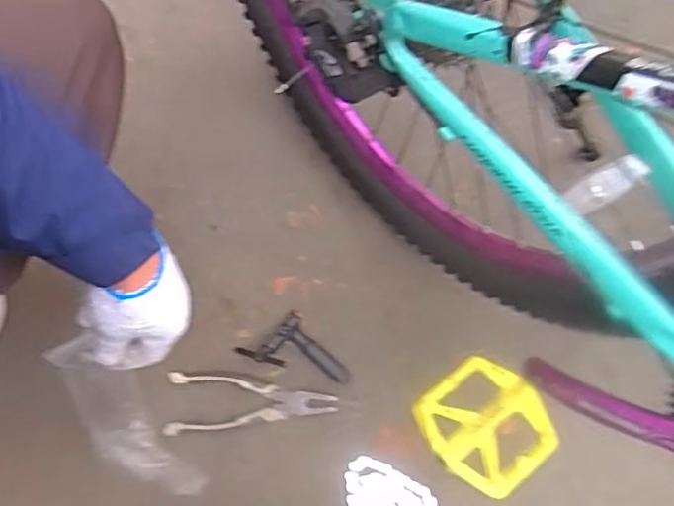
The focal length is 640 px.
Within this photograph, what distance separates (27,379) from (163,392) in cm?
17.2

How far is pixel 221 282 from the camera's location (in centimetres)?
78.2

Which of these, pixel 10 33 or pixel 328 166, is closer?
pixel 10 33

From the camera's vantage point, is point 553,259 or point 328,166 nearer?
point 553,259

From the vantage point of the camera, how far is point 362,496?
0.74 metres

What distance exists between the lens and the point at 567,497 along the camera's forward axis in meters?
0.75

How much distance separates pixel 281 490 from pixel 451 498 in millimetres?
195

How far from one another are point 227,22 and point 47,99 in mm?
432

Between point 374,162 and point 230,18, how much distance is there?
0.28 metres

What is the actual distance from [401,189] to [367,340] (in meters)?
0.19

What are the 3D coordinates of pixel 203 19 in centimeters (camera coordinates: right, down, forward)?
(-17.8, -31.0, 85.2)

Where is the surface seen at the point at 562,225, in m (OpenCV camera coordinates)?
(0.166, -0.020, 0.473)

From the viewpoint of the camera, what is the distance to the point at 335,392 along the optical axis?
30.21 inches

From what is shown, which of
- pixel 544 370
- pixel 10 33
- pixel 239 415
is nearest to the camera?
pixel 10 33

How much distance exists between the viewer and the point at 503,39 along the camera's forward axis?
1.294ft

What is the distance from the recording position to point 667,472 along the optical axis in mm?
756

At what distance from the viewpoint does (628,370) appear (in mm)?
707

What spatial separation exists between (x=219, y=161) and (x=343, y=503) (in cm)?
43.4

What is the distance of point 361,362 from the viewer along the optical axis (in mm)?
776

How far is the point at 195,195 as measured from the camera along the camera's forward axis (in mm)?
803

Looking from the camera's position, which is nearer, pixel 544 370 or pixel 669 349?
pixel 669 349

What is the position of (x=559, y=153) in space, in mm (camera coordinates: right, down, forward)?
(287, -128, 829)

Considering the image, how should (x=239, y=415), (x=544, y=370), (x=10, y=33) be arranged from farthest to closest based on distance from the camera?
(x=239, y=415) → (x=544, y=370) → (x=10, y=33)
